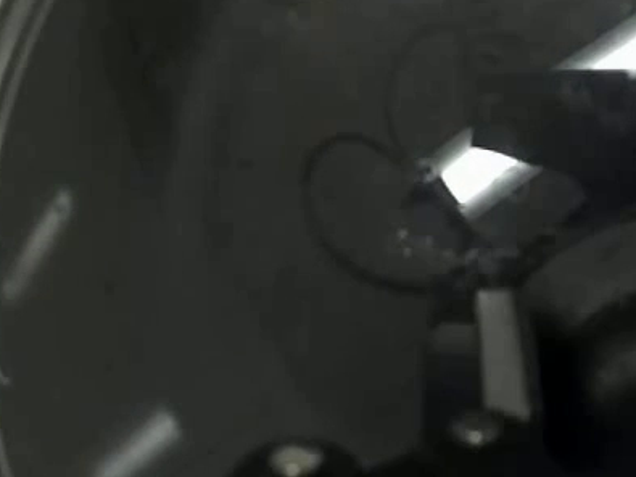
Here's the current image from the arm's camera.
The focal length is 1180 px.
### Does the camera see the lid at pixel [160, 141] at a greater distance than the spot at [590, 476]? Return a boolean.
true

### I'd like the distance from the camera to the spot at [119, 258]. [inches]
~9.2in

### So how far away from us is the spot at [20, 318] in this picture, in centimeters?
~23.4cm

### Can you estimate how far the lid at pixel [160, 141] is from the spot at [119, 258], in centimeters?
~2.4cm

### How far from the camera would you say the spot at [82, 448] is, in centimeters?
~23.5cm

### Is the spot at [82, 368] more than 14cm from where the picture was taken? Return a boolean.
true

